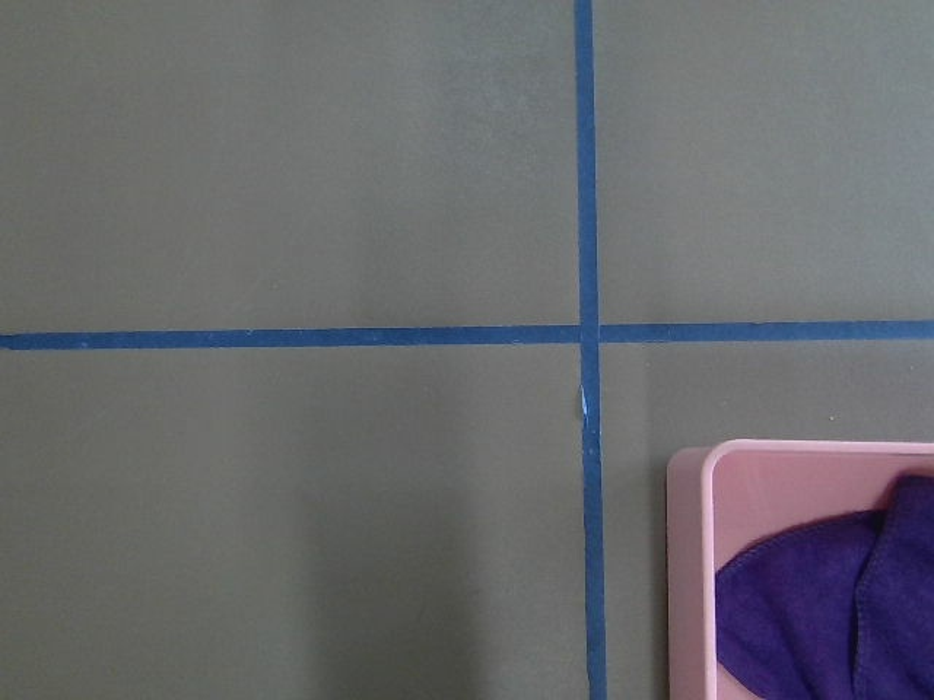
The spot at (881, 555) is 1.5cm above the table.
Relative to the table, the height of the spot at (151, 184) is 0.0cm.
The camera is 37.5cm above the table.
